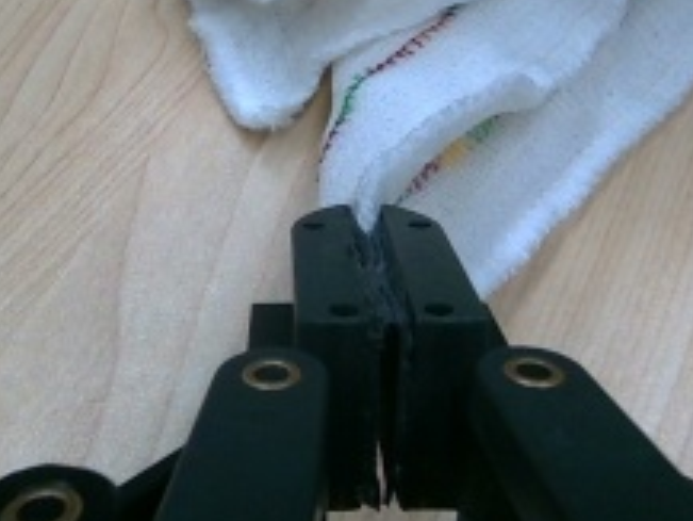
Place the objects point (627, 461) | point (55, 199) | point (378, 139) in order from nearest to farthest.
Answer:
1. point (627, 461)
2. point (378, 139)
3. point (55, 199)

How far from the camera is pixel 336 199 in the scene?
0.128 metres

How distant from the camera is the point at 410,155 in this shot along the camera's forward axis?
4.65 inches

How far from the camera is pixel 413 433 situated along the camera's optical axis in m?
0.082

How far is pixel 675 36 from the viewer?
15.9 centimetres

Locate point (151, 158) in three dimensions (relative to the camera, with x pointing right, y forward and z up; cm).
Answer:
(-4.3, 15.1, 2.2)

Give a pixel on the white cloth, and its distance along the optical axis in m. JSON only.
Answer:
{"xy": [528, 78], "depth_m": 0.132}

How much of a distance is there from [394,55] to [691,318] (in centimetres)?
7.7

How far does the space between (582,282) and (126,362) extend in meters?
0.089

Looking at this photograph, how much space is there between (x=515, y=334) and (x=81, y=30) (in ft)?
0.414

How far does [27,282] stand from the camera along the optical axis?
0.137 meters

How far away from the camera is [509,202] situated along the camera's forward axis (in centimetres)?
13.1

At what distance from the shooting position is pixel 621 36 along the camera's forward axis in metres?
0.157

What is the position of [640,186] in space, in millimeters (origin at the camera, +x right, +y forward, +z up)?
(60, 145, 15)

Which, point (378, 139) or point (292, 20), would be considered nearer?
point (378, 139)

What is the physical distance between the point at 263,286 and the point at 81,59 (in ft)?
0.253

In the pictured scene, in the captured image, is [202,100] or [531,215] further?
[202,100]

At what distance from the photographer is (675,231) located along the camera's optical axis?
0.141 meters
